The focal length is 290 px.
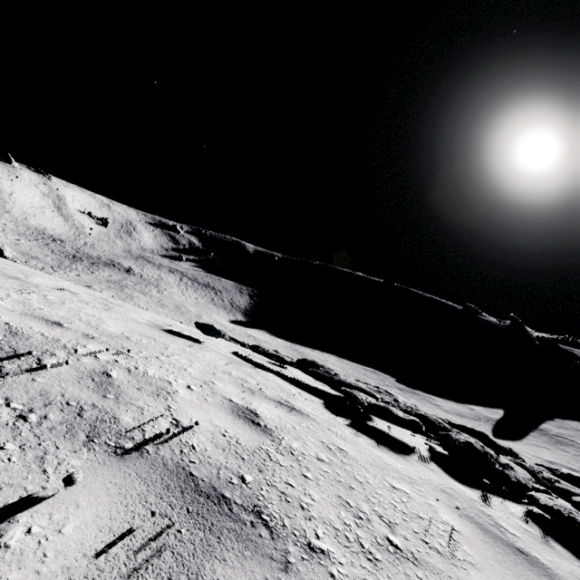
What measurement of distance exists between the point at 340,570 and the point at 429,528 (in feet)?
3.51

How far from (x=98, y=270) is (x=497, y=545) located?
65829 millimetres

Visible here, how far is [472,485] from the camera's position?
3586 mm

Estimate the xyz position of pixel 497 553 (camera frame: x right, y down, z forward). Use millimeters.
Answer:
(1530, 1945, 2143)

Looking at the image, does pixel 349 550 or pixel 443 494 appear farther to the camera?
pixel 443 494

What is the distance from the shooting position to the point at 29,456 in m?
1.34

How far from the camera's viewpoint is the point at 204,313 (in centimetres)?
5881

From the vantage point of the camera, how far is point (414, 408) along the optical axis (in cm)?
718

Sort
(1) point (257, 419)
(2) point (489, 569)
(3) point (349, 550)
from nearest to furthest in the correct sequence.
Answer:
1. (3) point (349, 550)
2. (2) point (489, 569)
3. (1) point (257, 419)

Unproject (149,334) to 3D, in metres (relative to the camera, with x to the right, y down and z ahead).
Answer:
(-2.25, 0.72, 4.66)

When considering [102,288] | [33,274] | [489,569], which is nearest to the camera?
[489,569]

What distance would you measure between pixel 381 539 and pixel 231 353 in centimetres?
503

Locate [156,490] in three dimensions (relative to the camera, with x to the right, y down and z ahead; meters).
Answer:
(-0.66, 0.99, 1.43)

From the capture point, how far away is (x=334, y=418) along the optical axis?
4.14 meters

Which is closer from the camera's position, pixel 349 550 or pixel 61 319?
pixel 349 550

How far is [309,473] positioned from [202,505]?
92 centimetres

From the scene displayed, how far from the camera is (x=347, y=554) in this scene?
1516 millimetres

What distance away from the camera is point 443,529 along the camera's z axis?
2148 mm

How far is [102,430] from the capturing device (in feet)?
5.56

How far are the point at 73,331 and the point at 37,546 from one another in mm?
2519

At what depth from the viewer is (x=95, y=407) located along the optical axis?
73.9 inches

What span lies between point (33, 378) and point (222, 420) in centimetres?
132

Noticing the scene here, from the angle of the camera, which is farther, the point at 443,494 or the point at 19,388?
the point at 443,494
